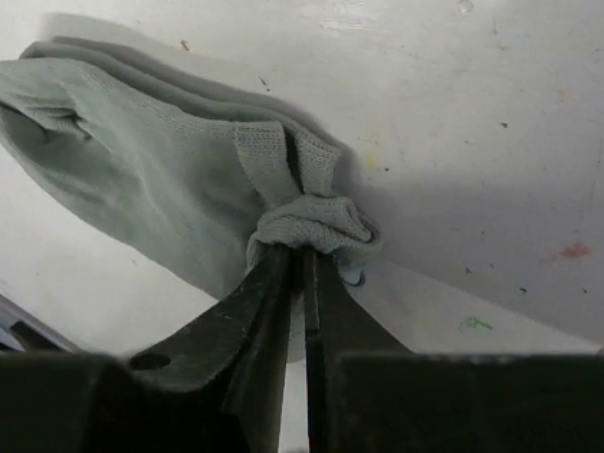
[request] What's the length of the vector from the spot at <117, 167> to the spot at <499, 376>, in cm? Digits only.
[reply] 18.0
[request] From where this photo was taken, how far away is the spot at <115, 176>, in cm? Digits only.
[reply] 19.6
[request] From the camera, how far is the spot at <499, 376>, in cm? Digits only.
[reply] 3.3
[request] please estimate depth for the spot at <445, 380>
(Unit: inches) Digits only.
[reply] 1.3
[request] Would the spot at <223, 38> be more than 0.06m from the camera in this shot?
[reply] Yes
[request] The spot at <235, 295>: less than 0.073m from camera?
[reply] No
